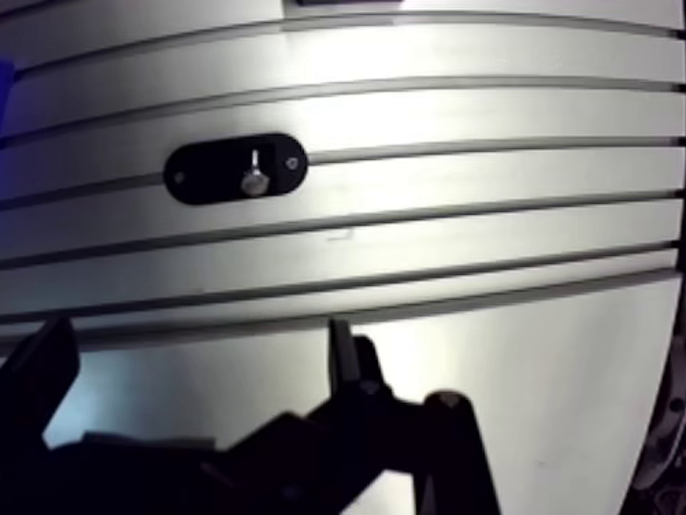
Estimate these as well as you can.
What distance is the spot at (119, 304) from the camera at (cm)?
39.9 centimeters.
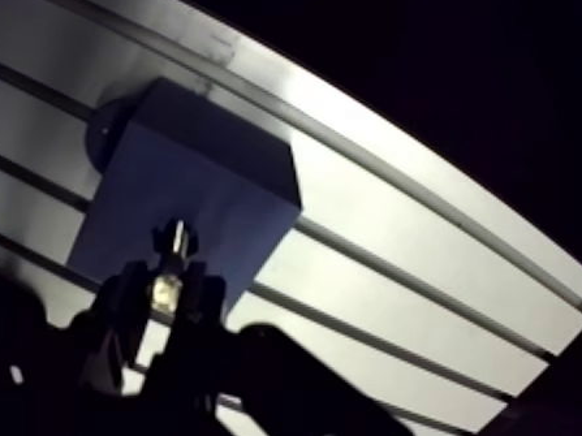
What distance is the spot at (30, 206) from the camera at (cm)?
25.9 centimeters.
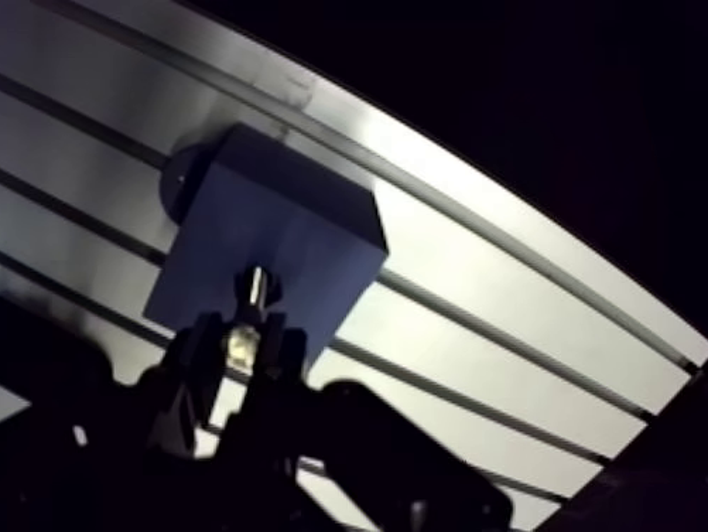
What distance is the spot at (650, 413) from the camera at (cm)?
35.9 centimeters.
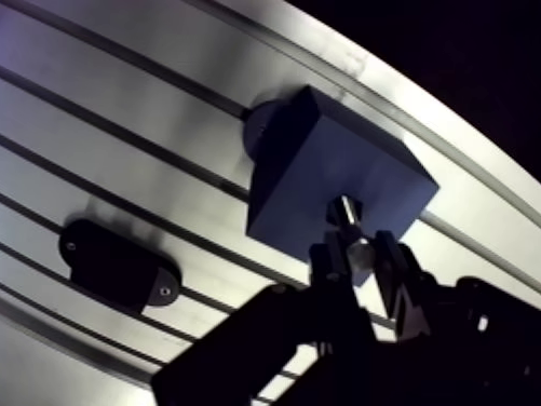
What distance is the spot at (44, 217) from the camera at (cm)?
29.7 centimeters.
